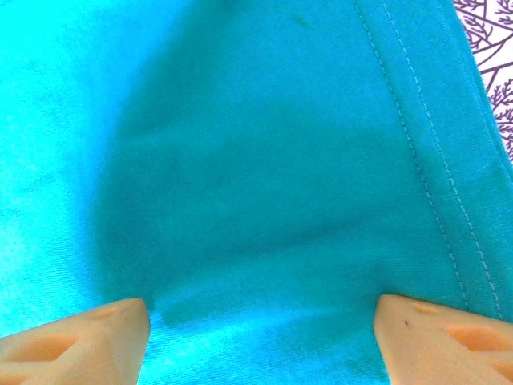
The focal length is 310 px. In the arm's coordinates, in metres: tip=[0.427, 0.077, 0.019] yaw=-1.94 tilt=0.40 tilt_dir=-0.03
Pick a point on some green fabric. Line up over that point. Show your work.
Green fabric: at (285, 162)
Going straight down, the gripper lands at: (262, 311)
Offset right in the picture ≈ 0.007 m
Offset up in the picture ≈ 0.045 m
Picture right, in the arm's axes = (cos(yaw), sin(yaw)) = (cos(-1.94), sin(-1.94)) = (-0.361, -0.933)
Picture up, in the arm's axes = (-sin(yaw), cos(yaw)) = (0.933, -0.361)
Move = offset right × picture right + offset up × picture up = 0.007 × (-0.361, -0.933) + 0.045 × (0.933, -0.361) = (0.039, -0.023) m
New position = tip + move = (0.427, 0.077) + (0.039, -0.023) = (0.466, 0.054) m
Length of the move = √(0.039² + (-0.023)²) = 0.045 m
Lined up before the move (within 0.02 m)? 0.045 ≥ 0.02, so no
